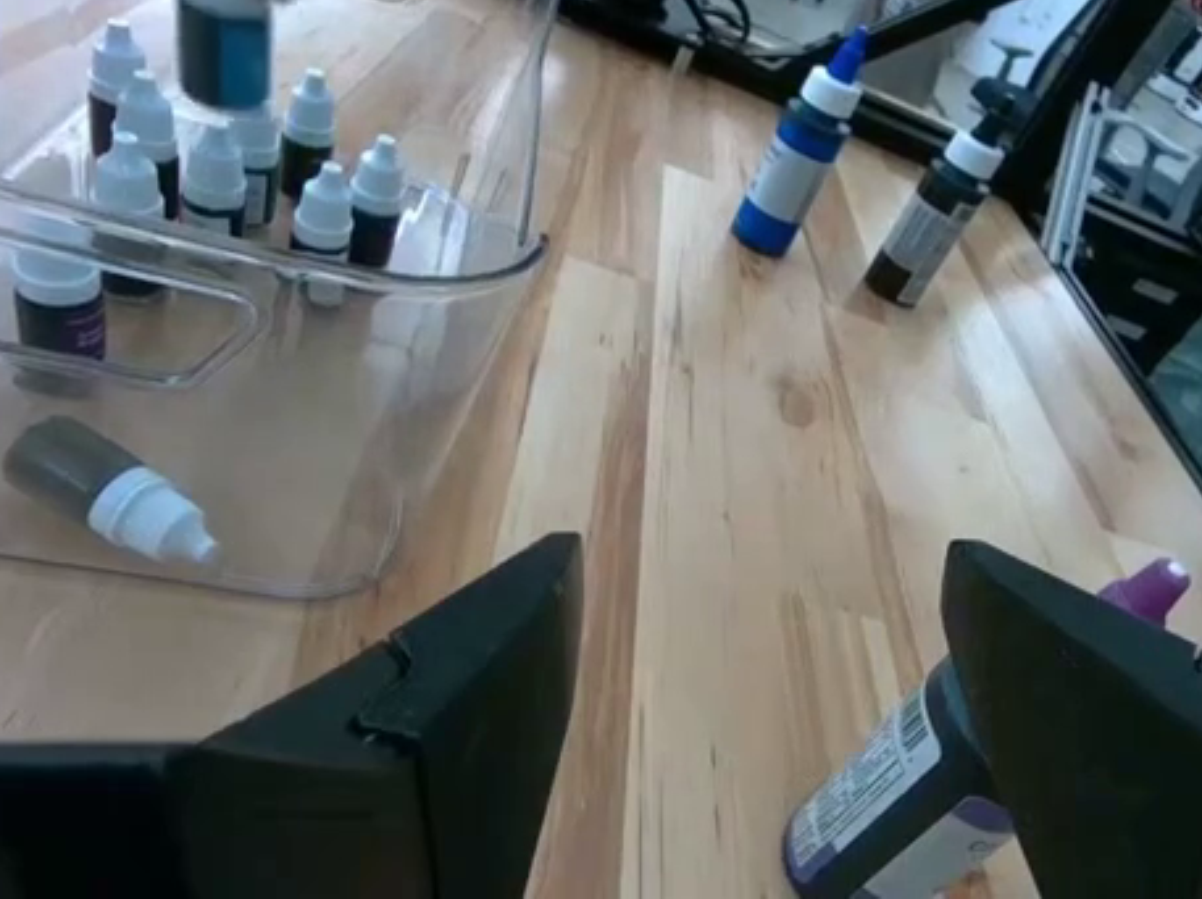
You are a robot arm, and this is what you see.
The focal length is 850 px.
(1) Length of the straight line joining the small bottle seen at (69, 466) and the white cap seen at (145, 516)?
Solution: Approx. 2.0cm.
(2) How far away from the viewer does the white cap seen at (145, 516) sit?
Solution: Approx. 19.1cm.
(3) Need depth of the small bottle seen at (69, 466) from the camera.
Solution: Approx. 19.0cm.
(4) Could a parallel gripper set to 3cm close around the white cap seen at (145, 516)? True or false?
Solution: True.
